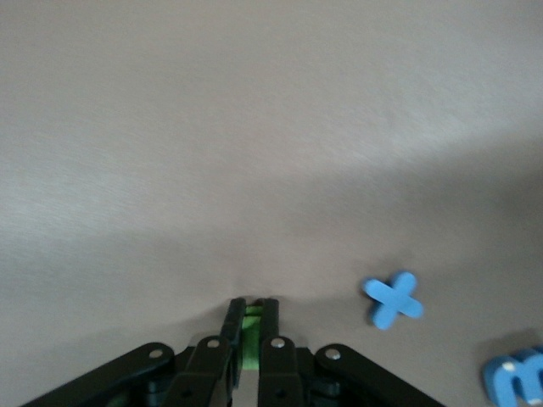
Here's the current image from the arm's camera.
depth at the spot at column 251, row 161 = 0.16 m
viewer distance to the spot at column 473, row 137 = 0.16 m
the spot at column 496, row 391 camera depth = 0.16 m
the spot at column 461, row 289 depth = 0.16 m
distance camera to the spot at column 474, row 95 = 0.16 m
